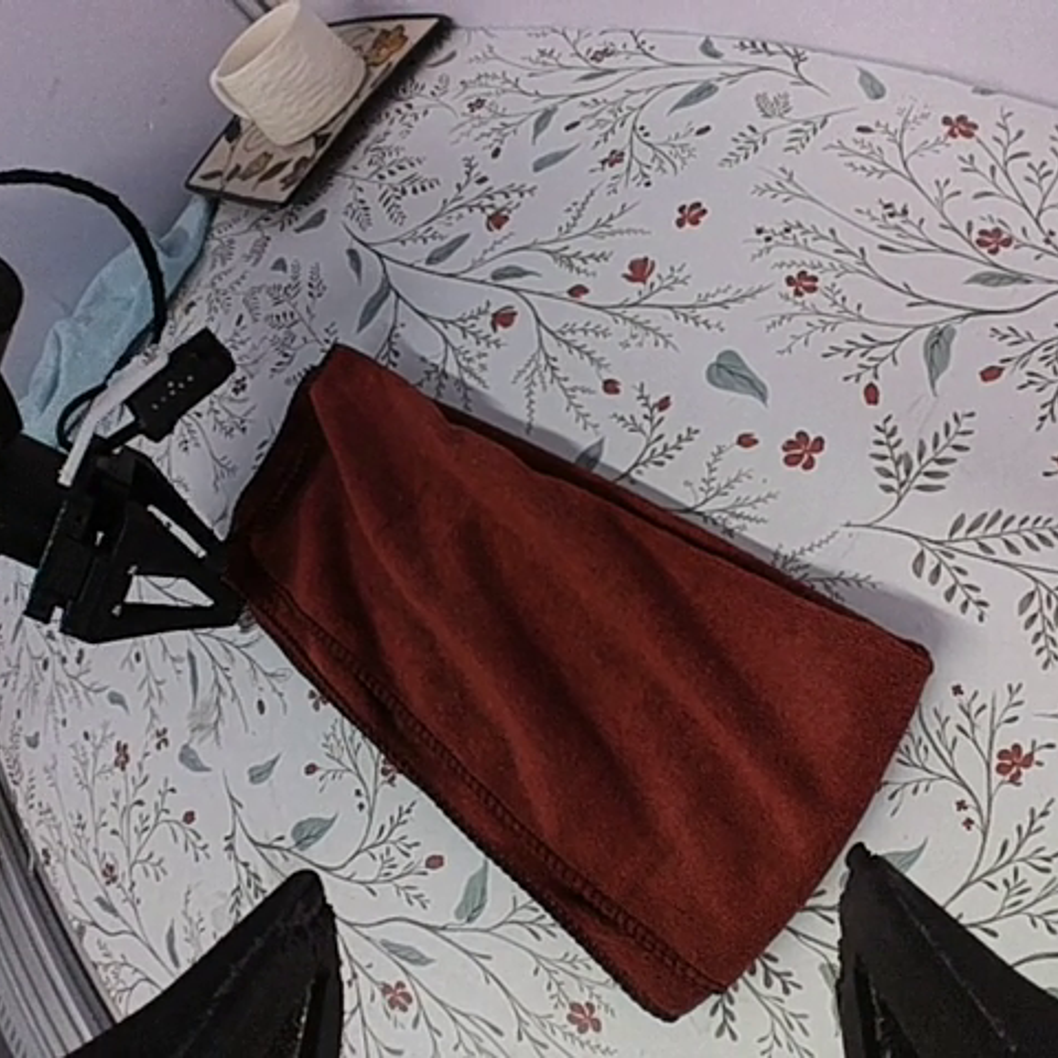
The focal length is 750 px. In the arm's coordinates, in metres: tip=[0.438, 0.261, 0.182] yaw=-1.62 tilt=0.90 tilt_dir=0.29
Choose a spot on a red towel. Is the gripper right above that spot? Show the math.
Red towel: pixel (642, 715)
Spot straight below the gripper: (776, 845)
Offset right in the image ~ -0.047 m
Offset up in the image ~ 0.050 m
Image right, in the arm's axes = (cos(yaw), sin(yaw)) = (cos(-1.62), sin(-1.62)) = (-0.049, -0.999)
Image up, in the arm's axes = (-sin(yaw), cos(yaw)) = (0.999, -0.049)
Move = offset right * image right + offset up * image up = -0.047 * (-0.049, -0.999) + 0.050 * (0.999, -0.049) = (0.052, 0.045) m
New position = tip + move = (0.438, 0.261) + (0.052, 0.045) = (0.490, 0.306) m
Distance to move = sqrt(0.052**2 + 0.045**2) = 0.069 m
Lined up (within 0.02 m)? 0.069 >= 0.02, so no
